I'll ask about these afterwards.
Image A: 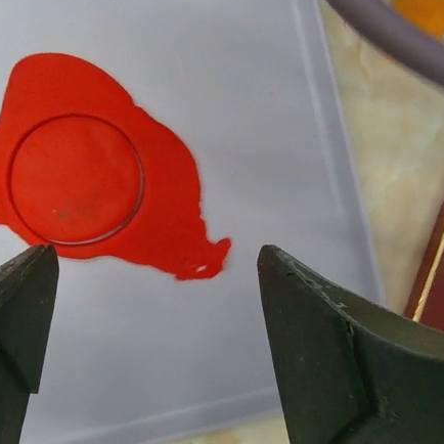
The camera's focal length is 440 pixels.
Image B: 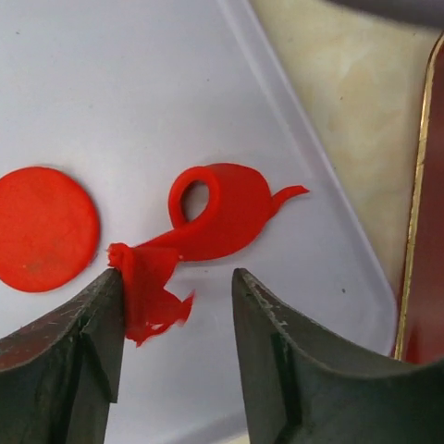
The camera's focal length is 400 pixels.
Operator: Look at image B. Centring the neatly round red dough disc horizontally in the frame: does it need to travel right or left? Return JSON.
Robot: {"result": "right"}
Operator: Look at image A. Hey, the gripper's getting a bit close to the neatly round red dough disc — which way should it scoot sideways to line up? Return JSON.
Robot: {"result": "left"}
